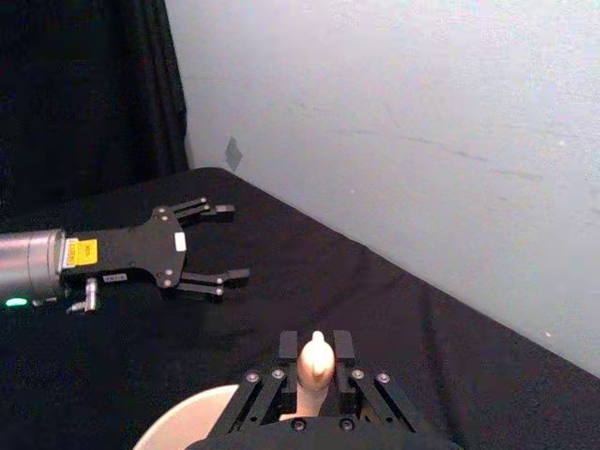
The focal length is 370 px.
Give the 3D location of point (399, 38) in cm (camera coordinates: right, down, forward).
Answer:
(11.2, -20.6, 40.6)

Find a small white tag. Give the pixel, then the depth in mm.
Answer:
(179, 242), 326 mm

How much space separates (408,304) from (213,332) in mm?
232

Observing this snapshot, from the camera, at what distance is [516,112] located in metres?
0.34

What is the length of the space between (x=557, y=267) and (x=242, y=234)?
416 mm

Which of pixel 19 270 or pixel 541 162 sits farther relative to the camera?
pixel 541 162

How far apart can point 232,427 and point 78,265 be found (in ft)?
0.81

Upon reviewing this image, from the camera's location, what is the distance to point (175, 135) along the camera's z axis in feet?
2.95

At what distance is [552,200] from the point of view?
0.34 meters

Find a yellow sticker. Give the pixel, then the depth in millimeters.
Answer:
(81, 251), 304 millimeters

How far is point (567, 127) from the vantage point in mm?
315

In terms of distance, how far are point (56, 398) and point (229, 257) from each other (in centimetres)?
26.1

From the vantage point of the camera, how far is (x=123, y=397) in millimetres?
342

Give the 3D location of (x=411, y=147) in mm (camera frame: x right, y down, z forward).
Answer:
(136, -94, 444)

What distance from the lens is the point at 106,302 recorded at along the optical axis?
0.46 metres

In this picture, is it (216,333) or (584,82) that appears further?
(216,333)

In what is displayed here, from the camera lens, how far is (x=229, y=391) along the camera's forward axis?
0.27 m

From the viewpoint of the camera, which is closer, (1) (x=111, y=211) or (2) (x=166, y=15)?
(1) (x=111, y=211)

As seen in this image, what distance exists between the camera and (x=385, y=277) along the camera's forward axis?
1.602 feet
